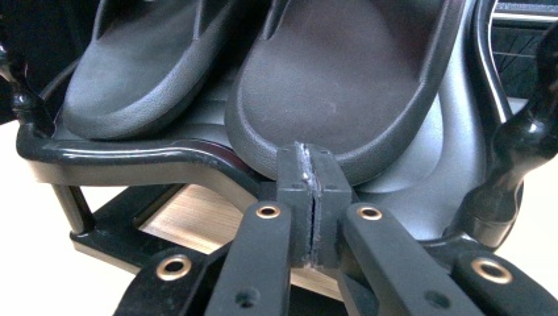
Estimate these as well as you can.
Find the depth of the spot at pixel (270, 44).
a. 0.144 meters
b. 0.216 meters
a.
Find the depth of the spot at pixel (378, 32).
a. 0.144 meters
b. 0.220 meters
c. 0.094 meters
a.
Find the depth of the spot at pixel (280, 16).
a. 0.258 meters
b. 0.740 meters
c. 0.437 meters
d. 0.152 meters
d.
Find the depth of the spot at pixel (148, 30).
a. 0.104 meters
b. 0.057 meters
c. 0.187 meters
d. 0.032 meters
c.
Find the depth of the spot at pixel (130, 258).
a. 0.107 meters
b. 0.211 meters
b.
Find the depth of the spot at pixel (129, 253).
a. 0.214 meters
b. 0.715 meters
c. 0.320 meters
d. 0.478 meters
a.
